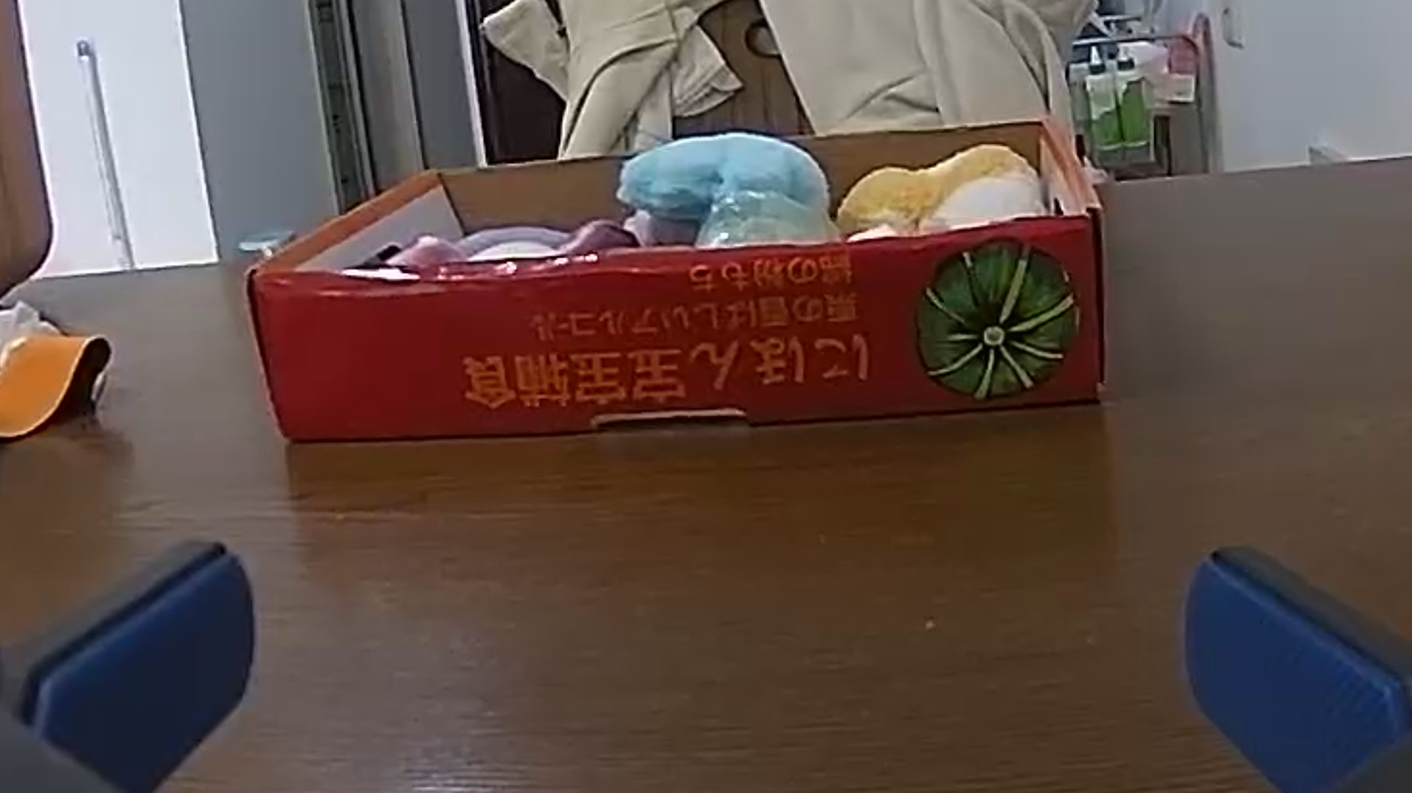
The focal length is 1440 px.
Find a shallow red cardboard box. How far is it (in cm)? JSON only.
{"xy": [875, 328], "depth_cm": 50.9}
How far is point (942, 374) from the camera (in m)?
0.510
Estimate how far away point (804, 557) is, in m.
0.416
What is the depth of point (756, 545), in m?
0.427
